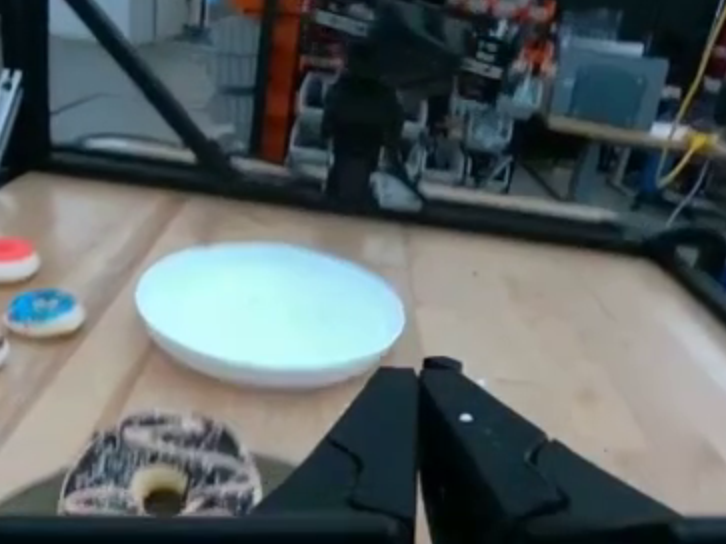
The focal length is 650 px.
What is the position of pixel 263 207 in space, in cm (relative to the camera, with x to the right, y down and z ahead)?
(-10.9, -7.1, 70.4)

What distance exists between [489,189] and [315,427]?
195.3cm

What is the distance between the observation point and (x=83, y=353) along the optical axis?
404 mm

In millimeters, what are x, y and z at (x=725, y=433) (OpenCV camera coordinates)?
(244, 109, 438)

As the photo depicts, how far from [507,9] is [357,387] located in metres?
1.951

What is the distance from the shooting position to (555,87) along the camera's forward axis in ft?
7.042

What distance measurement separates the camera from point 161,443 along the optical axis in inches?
10.76

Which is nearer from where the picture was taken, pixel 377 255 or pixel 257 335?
pixel 257 335

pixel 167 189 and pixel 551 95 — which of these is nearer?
pixel 167 189

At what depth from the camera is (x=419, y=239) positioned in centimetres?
68.7

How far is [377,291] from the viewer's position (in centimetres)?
51.1

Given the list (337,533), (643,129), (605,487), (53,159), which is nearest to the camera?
(337,533)

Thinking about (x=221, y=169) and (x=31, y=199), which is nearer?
(x=31, y=199)

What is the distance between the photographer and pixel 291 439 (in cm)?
36.2

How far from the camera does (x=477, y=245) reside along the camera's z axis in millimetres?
695

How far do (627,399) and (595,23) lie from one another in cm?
364.4

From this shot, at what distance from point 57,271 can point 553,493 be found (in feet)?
1.658

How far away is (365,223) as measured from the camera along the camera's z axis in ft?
2.319

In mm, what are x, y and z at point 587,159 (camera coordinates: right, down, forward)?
(845, -427, 2455)

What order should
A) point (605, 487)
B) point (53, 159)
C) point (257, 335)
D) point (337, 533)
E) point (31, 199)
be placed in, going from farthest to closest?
point (53, 159)
point (31, 199)
point (257, 335)
point (605, 487)
point (337, 533)

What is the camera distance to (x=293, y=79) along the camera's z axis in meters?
2.320

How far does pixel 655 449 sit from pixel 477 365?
12.6 cm

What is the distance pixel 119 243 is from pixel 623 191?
3.465m
